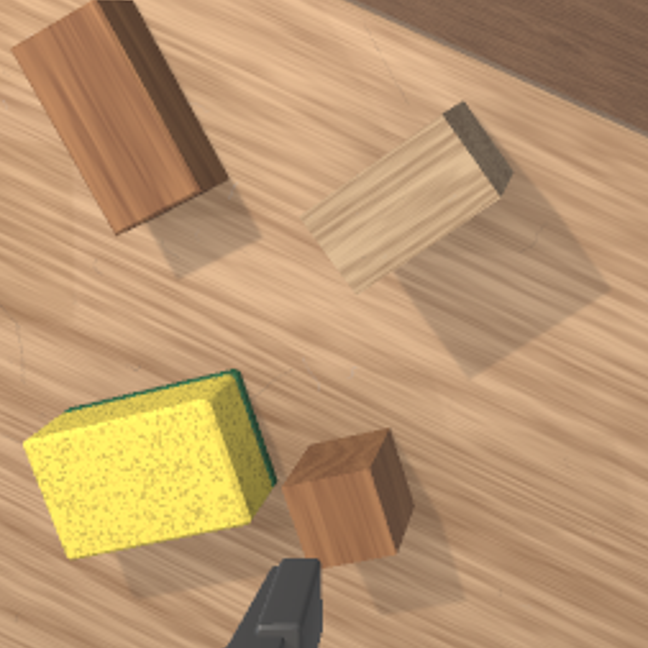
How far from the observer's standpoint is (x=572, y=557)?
0.407 metres

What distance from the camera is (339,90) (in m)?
0.370

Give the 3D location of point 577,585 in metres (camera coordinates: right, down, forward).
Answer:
(0.114, 0.115, 0.411)

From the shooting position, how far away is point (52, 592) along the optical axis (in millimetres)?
490

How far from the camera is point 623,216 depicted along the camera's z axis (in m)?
0.353

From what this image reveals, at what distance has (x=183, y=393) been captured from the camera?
0.411 metres

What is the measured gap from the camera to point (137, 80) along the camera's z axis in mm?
359

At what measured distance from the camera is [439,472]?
16.22 inches

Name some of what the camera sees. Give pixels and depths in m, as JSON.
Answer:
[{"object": "cube", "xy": [349, 498], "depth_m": 0.383}, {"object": "sponge", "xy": [152, 464], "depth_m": 0.406}, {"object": "block", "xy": [408, 198], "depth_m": 0.319}]

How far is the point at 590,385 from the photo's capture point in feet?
1.246
